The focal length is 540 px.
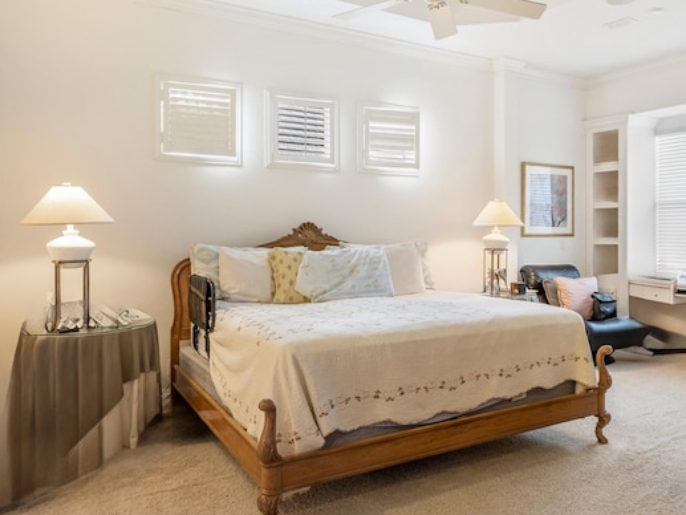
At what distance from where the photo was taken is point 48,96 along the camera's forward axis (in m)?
3.53

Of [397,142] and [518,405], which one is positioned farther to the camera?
[397,142]

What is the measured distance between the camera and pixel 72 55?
142 inches

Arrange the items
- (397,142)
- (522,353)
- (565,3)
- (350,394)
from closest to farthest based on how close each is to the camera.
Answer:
(350,394)
(522,353)
(565,3)
(397,142)

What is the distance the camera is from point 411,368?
2.48 m

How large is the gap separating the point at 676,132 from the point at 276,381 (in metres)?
5.22

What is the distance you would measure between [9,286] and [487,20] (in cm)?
336

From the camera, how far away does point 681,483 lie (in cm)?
251

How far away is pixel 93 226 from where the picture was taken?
12.0ft

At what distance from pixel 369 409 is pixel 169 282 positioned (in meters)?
2.07

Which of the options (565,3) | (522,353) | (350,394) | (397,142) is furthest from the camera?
(397,142)

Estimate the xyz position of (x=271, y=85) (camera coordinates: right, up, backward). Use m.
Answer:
(-0.55, 1.32, -4.23)

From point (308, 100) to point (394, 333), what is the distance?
2.51m

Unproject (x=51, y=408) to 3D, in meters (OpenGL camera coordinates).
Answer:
(-1.39, -0.72, -2.63)

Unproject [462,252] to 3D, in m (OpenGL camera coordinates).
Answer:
(1.15, 0.04, -5.17)

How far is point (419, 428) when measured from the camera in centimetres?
250

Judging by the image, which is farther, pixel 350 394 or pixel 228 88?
pixel 228 88

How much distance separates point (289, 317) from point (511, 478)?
4.47 feet

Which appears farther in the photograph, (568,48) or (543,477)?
(568,48)

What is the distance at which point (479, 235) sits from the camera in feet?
17.3

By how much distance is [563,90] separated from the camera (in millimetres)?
5731

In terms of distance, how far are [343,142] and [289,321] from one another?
7.36 ft

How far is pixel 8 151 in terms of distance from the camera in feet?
11.3
